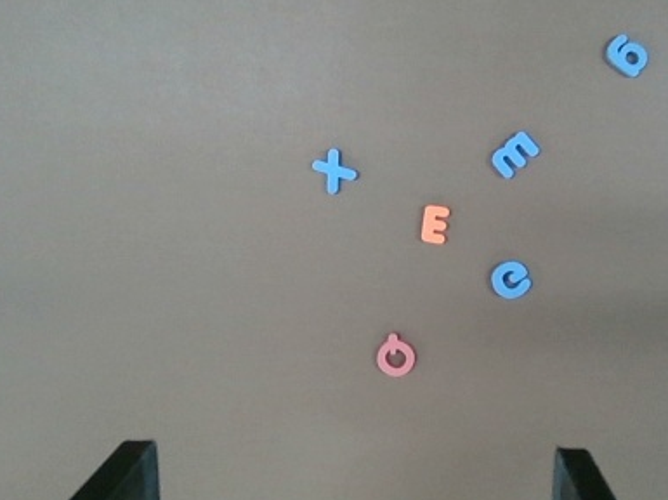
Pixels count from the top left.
<question>Range to the spot at pixel [462, 261] (mm)?</question>
<answer>~581 mm</answer>
<question>Of the spot at pixel [143, 474] and the spot at pixel [96, 240], which has the smaller depth?</question>
<answer>the spot at pixel [143, 474]</answer>
<question>Compute the depth of the spot at pixel [564, 177] in camera coordinates. Measure in mm.</question>
<answer>~556 mm</answer>
<question>What distance is the spot at pixel [335, 448] from the camera at (mm)?</question>
<answer>~628 mm</answer>
